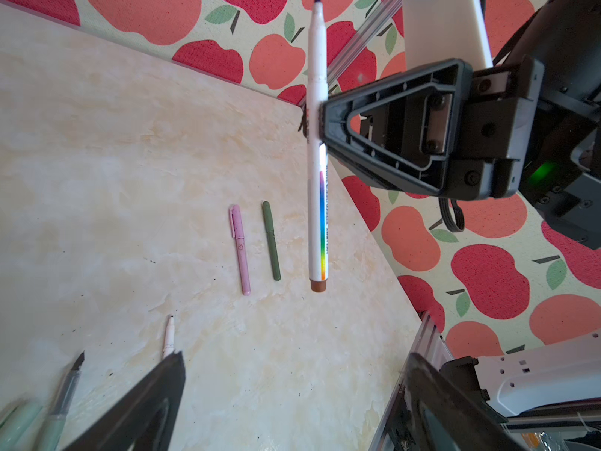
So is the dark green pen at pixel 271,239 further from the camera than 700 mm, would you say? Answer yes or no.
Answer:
no
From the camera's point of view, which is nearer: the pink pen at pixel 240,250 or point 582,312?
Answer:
the pink pen at pixel 240,250
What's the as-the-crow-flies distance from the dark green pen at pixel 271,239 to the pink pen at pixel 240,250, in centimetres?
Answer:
7.0 cm
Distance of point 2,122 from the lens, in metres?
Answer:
0.247 m
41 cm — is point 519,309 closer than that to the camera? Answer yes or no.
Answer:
no
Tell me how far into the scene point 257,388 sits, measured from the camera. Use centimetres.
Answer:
30.7 cm
